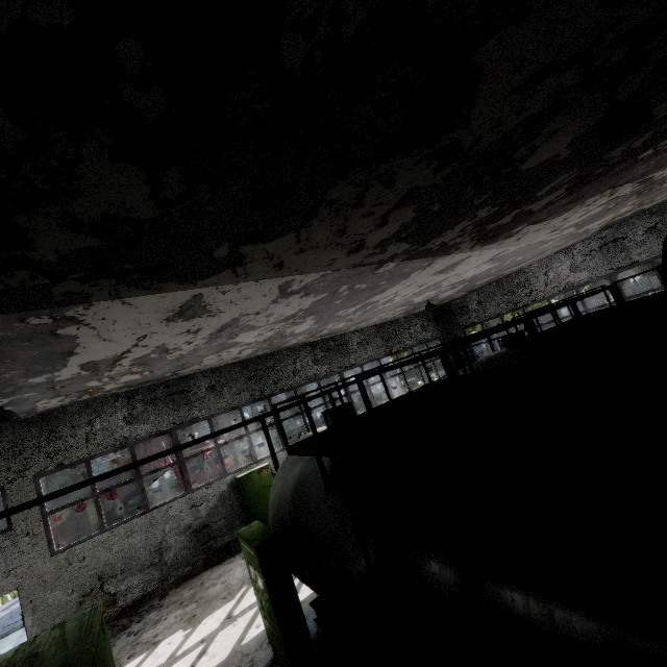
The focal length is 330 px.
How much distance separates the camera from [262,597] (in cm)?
635

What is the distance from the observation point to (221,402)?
1371 cm

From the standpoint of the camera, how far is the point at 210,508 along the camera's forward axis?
12.4 metres

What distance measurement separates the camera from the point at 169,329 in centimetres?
702

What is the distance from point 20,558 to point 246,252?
39.7ft

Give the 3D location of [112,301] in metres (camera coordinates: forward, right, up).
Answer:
(4.84, -3.21, 0.46)

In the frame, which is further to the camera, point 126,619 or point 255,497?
point 255,497

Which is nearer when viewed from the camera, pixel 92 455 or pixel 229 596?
pixel 229 596

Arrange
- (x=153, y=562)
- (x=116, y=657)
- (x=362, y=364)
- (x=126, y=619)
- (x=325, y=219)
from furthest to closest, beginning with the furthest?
(x=362, y=364) > (x=153, y=562) > (x=126, y=619) > (x=116, y=657) > (x=325, y=219)

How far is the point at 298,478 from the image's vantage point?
6.65m

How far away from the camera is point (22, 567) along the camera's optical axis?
9.70 m

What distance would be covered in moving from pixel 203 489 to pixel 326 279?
9886mm

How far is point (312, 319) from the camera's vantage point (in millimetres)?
11227

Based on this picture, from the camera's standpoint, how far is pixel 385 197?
463cm

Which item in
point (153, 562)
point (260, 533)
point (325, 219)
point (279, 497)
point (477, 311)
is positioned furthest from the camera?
point (477, 311)

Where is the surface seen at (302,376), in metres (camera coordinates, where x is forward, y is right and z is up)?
(15.84, -1.46, -2.05)

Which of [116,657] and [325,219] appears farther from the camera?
[116,657]

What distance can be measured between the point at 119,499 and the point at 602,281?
55.0 meters

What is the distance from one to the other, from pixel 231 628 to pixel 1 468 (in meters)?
8.43

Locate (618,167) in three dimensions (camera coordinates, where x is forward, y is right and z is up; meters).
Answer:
(6.85, 5.85, 3.41)

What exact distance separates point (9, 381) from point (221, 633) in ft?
24.3

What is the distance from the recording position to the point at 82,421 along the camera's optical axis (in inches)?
447

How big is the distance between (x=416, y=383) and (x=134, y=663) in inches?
1580
